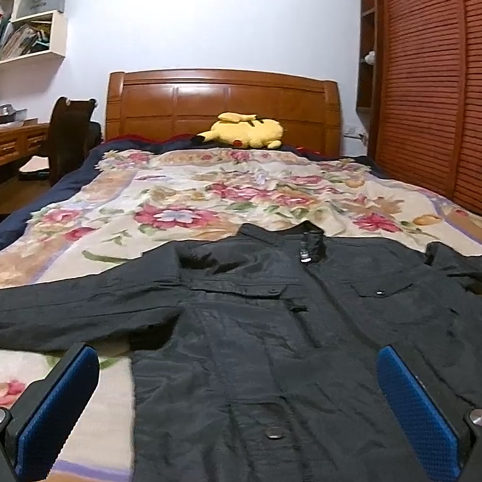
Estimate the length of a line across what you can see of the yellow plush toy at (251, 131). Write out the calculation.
Real span ~ 38.7 cm
Edges: (209, 128), (283, 134)
Span in pixels = sqrt((283 - 209)**2 + (134 - 128)**2) = 74 px
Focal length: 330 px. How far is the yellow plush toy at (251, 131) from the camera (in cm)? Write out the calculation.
Depth = focal length * real span / span in pixels = 330 * 38.7 / 74 = 172.6 cm
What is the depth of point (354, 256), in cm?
57.0
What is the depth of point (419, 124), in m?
1.257
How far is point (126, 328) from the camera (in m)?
0.341
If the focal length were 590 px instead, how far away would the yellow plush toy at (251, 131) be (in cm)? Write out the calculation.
Depth = focal length * real span / span in pixels = 590 * 38.7 / 74 = 308.6 cm
